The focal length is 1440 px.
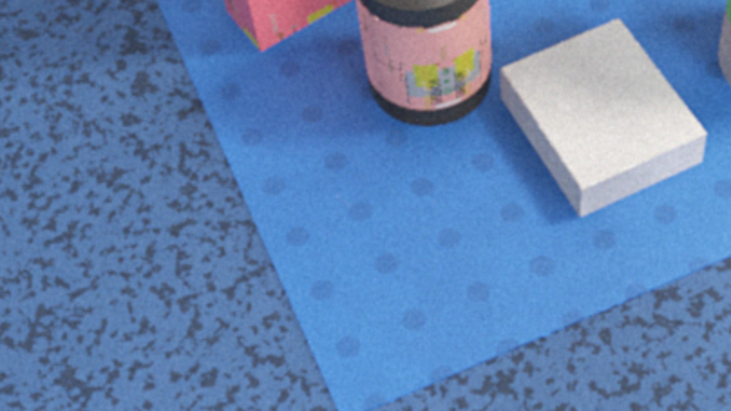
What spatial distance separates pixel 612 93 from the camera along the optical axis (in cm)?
73.4

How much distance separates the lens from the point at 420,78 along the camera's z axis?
2.404 ft

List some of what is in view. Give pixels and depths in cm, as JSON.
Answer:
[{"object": "bottle", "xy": [424, 6], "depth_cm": 68.8}]

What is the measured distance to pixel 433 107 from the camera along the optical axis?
75.3 centimetres

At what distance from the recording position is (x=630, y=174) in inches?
28.12

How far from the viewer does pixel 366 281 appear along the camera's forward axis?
2.357 ft

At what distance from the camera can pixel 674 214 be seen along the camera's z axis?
28.42 inches

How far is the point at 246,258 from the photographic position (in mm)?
735

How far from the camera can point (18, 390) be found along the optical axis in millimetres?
706
